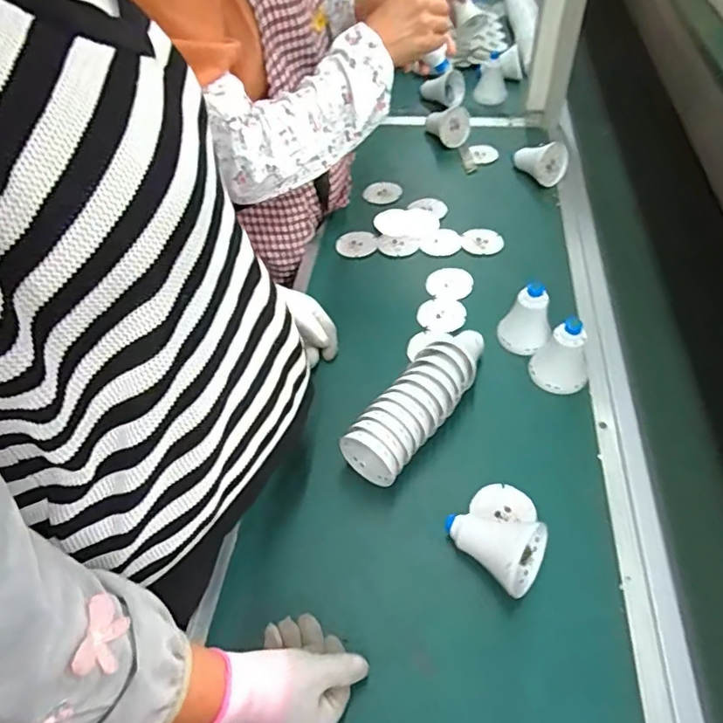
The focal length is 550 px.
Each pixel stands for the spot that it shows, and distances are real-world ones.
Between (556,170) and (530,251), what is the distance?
0.181 meters

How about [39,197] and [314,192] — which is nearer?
[39,197]

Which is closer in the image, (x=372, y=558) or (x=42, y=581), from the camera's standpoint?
(x=42, y=581)

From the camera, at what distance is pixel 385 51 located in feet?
1.969

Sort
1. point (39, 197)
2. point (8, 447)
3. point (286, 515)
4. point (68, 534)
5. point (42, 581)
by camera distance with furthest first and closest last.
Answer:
point (286, 515), point (68, 534), point (8, 447), point (42, 581), point (39, 197)

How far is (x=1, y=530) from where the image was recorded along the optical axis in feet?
0.889

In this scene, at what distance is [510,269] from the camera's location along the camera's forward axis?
759mm

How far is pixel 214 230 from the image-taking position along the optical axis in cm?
34.2

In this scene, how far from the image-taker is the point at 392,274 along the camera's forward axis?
2.538 ft

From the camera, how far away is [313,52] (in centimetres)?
66.6

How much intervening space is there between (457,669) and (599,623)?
12.9cm

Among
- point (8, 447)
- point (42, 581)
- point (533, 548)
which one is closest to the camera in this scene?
point (42, 581)

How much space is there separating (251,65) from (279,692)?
60.5 centimetres

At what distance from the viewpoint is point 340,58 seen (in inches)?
23.43

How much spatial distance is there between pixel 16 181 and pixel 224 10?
1.399ft

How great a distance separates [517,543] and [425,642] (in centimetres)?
11.7

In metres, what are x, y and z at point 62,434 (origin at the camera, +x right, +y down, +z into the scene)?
(-0.167, 0.041, 0.304)

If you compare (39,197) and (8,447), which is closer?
(39,197)

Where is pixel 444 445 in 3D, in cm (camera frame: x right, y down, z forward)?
(9.0, 9.1, 59.2)

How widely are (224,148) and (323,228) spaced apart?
10.94 inches

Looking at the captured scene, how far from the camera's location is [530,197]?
0.879m

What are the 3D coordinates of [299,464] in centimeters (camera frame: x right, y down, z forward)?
(-6.6, 11.1, 58.9)

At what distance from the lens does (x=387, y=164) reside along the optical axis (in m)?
0.938
